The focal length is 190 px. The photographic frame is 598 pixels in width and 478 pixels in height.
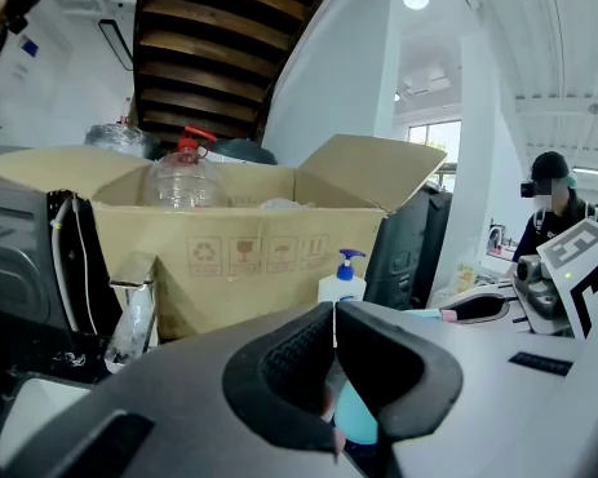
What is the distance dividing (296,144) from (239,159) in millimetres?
421

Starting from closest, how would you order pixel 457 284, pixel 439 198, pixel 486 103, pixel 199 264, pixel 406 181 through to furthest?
pixel 199 264
pixel 406 181
pixel 457 284
pixel 486 103
pixel 439 198

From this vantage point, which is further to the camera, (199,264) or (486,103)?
(486,103)

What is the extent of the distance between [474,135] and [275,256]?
55.27 inches

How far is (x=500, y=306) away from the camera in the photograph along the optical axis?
126 millimetres

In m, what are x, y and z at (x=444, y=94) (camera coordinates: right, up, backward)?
(2.579, 2.562, -2.296)

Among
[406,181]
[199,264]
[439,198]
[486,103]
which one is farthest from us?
[439,198]

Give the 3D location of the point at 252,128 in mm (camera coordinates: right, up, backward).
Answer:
(-538, 1173, -1903)

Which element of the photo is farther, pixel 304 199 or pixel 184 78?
pixel 184 78

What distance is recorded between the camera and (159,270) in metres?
0.276

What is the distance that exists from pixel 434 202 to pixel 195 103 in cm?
225.4

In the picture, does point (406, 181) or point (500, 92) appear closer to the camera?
point (406, 181)

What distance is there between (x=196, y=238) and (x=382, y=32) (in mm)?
1044

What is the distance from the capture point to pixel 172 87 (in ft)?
4.411

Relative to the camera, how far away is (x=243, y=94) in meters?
1.463

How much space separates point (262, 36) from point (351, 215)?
5.233 feet

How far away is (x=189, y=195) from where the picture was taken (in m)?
0.495

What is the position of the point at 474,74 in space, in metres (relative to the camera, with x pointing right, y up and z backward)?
(1.169, 1.100, -0.697)

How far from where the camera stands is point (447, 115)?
2528 mm

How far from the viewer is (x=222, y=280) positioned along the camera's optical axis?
0.316m

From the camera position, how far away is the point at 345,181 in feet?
1.826

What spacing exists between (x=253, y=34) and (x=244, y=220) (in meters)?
1.593

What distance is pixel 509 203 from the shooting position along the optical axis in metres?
2.570
